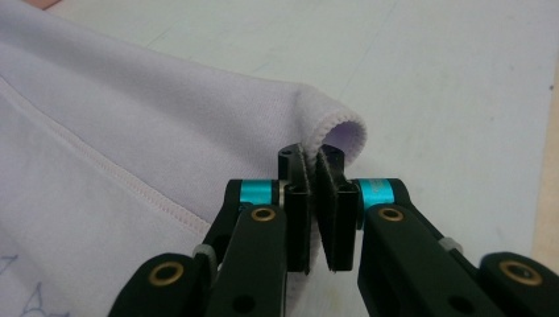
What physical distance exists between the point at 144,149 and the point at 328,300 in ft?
0.449

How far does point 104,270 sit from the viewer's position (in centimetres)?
14.0

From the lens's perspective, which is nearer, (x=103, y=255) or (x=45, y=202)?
(x=103, y=255)

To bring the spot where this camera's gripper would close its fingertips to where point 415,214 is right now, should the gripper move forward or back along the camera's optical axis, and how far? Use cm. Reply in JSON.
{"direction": "back", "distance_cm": 3.7}

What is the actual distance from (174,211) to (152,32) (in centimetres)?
23.3

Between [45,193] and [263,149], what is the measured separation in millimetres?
151

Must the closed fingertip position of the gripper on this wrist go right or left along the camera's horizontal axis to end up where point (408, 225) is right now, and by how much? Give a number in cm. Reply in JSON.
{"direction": "right", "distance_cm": 2.0}

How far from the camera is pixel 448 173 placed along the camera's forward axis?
0.160 meters

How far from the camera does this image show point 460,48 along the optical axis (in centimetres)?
21.9

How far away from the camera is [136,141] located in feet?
0.601

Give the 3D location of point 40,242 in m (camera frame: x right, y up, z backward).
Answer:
(-0.138, -0.048, -0.164)

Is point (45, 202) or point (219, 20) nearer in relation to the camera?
point (45, 202)

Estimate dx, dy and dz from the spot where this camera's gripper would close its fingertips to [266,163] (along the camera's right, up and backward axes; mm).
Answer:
(-15, 4, -28)

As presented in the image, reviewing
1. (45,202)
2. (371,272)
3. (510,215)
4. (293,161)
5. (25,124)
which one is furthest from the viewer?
(25,124)

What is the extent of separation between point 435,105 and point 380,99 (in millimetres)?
35

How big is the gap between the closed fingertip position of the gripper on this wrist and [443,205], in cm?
8.9

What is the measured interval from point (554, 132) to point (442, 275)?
17.9cm

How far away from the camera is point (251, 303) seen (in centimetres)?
4.7

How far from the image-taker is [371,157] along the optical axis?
0.173 m

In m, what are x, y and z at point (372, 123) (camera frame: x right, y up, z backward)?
(0.061, 0.023, -0.188)

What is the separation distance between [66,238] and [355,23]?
0.270m

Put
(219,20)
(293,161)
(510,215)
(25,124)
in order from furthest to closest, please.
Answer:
(219,20), (25,124), (510,215), (293,161)

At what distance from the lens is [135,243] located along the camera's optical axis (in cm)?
14.6

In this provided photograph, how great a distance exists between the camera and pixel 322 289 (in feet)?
0.444

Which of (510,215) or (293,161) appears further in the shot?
(510,215)

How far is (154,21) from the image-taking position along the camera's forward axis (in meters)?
0.314

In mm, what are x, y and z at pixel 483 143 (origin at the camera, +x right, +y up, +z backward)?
(121, 9, -168)
